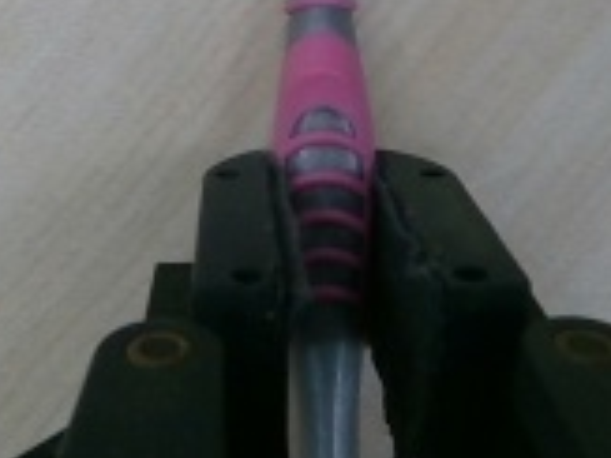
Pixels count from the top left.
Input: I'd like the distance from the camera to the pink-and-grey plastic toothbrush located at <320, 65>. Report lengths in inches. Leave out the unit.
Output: 3.7
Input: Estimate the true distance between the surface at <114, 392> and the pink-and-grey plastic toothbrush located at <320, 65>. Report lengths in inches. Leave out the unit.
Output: 1.9
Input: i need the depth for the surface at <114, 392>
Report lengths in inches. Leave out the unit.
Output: 2.5
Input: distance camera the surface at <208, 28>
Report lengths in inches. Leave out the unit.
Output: 4.2
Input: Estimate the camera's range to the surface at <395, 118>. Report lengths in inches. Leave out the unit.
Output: 4.4
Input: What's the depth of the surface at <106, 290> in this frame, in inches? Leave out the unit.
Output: 4.4
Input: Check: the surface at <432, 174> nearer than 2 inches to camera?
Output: no
